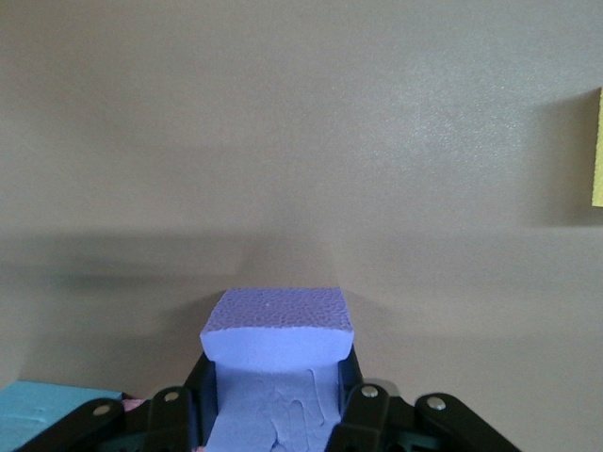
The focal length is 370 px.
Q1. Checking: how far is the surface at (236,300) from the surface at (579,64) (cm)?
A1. about 20.3 centimetres

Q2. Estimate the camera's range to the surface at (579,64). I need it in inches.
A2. about 7.1 inches

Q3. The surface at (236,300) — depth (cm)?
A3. about 16.2 centimetres

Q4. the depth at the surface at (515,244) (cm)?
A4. about 19.0 centimetres

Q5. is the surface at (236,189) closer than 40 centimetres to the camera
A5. yes

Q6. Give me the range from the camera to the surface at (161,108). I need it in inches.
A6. about 7.2 inches

